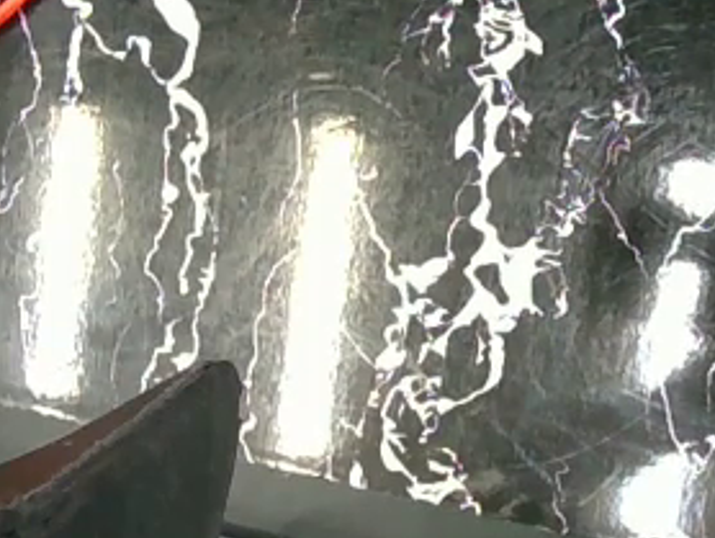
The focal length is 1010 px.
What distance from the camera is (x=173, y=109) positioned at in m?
0.420

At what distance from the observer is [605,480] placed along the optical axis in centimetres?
36.3

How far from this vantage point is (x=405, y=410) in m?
0.392

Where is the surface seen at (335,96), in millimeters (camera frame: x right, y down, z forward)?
(-7, -66, 392)

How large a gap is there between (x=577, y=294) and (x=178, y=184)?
168 millimetres

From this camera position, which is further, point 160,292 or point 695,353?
point 160,292

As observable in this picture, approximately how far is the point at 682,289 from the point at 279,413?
6.60 inches

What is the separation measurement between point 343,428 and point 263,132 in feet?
0.393

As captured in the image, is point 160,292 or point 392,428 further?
point 160,292

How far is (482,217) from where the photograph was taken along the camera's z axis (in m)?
0.373

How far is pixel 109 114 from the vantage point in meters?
0.432

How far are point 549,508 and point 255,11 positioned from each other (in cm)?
22.1

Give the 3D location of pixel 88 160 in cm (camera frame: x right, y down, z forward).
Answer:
(-10.8, -4.5, 43.7)

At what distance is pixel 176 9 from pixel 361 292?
0.135 metres

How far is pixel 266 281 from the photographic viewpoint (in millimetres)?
411

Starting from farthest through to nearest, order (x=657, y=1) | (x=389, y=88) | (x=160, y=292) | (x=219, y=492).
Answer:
(x=160, y=292) > (x=389, y=88) > (x=657, y=1) > (x=219, y=492)

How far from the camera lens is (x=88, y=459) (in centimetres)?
11.1

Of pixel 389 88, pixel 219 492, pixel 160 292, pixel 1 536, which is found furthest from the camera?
pixel 160 292

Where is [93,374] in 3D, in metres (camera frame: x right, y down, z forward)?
(-0.108, 0.044, 0.446)

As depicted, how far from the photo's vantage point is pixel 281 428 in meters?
0.414

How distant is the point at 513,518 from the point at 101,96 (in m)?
0.237

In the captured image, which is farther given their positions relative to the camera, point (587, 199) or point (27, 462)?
point (587, 199)

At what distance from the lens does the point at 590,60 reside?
1.157ft
